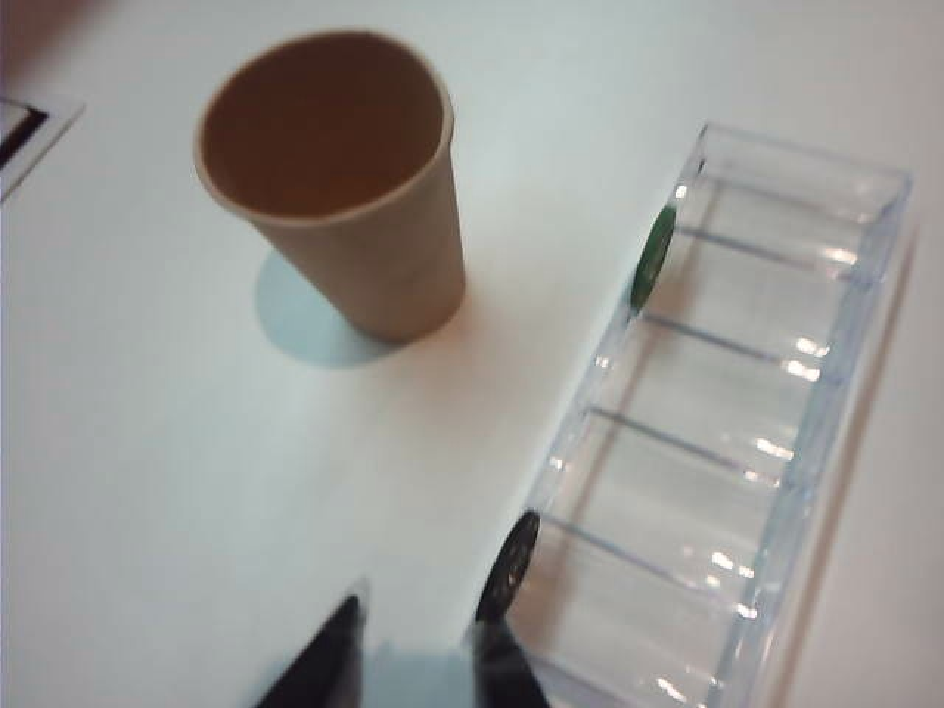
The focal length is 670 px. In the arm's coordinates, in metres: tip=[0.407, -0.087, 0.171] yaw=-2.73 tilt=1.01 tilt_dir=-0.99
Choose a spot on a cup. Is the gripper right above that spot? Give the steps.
Cup: at (322, 140)
Spot straight below the gripper: (552, 670)
Error right in the image ≈ -0.062 m
Error up in the image ≈ 0.155 m
Image right, in the arm's axes = (cos(yaw), sin(yaw)) = (cos(-2.73), sin(-2.73)) = (-0.916, -0.400)
Image up, in the arm's axes = (-sin(yaw), cos(yaw)) = (0.400, -0.916)
Move = error right × image right + error up × image up = -0.062 × (-0.916, -0.400) + 0.155 × (0.400, -0.916) = (0.119, -0.117) m
New position = tip + move = (0.407, -0.087) + (0.119, -0.117) = (0.526, -0.204) m
Length of the move = √(0.119² + (-0.117)²) = 0.167 m
Lined up (within 0.02 m)? 0.167 ≥ 0.02, so no
